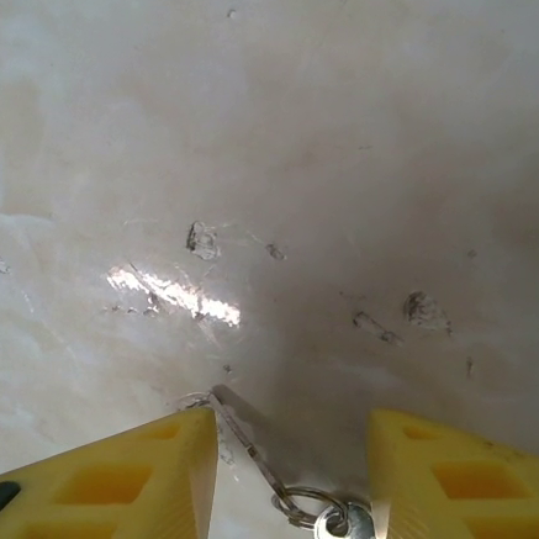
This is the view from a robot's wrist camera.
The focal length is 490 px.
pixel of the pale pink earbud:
no pale pink earbud visible
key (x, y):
(246, 440)
